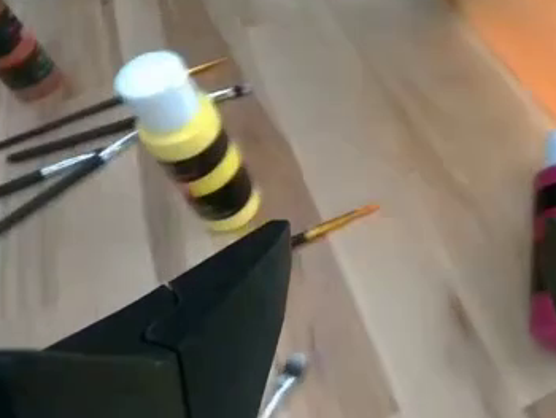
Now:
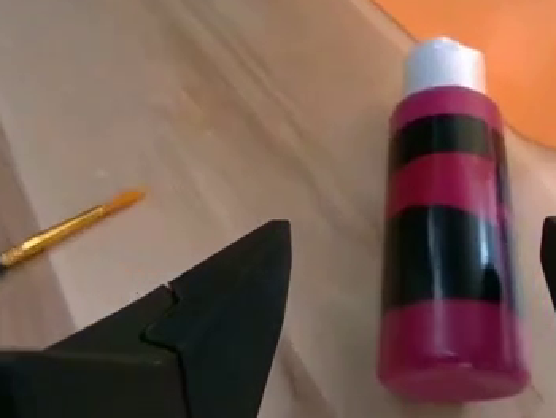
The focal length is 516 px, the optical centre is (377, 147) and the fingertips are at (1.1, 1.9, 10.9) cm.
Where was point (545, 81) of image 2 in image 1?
out of view
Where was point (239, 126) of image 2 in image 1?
[432, 171]
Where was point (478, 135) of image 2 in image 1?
out of view
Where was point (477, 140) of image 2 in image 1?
out of view
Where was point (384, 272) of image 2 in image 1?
[531, 271]
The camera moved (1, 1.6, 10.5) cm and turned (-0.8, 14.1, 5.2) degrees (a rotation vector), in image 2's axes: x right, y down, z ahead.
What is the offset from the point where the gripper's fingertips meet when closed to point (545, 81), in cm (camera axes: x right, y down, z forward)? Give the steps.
Match in image 1: out of view, so can't triangulate
Estimated depth ≈ 15.2 cm
Right of the camera = (x - centre x) · depth / focal length = (545 - 377) · 15.2 / 516 = 4.9 cm
Down from the camera = (y - centre y) · depth / focal length = (81 - 147) · 15.2 / 516 = -1.9 cm
From the fingertips = (right, down, depth) - fingertips = (4.9, -1.9, 15.2) - (1.1, 1.9, 10.9) = (3.8, -3.8, 4.3) cm
Is that point where the fingertips would close? no
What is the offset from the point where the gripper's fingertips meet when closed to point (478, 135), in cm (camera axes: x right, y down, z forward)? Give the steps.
Match in image 1: out of view, so can't triangulate
Estimated depth ≈ 13.0 cm
Right of the camera = (x - centre x) · depth / focal length = (478 - 377) · 13.0 / 516 = 2.5 cm
Down from the camera = (y - centre y) · depth / focal length = (135 - 147) · 13.0 / 516 = -0.3 cm
From the fingertips = (right, down, depth) - fingertips = (2.5, -0.3, 13.0) - (1.1, 1.9, 10.9) = (1.4, -2.2, 2.1) cm
Is that point where the fingertips would close? no
